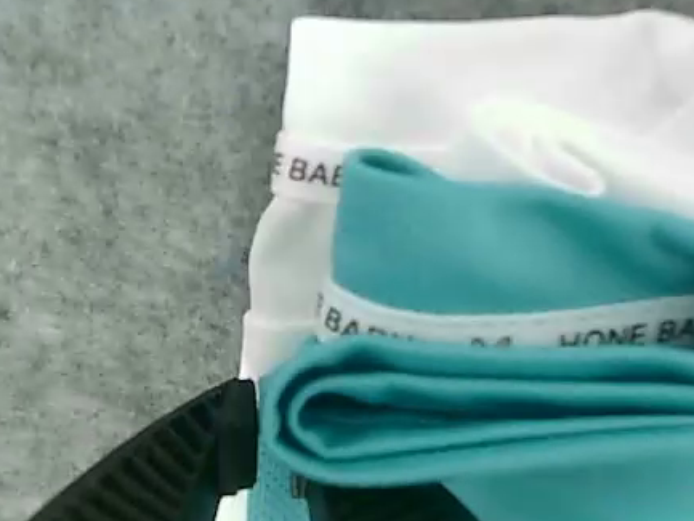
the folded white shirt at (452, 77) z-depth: 4.5in.
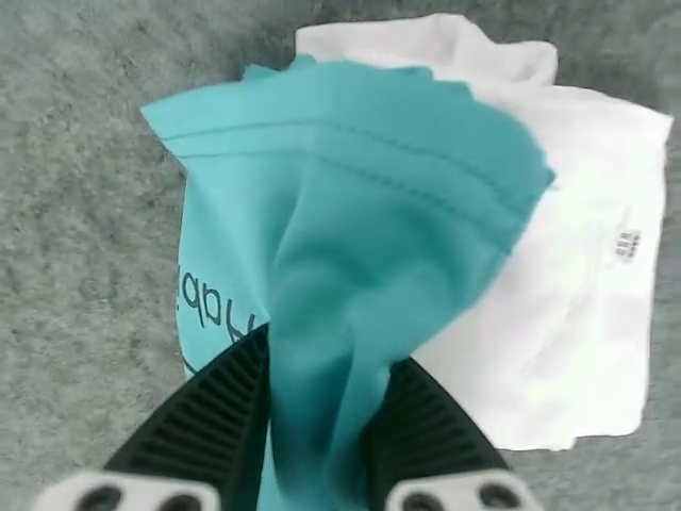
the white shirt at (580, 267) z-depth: 7.8in.
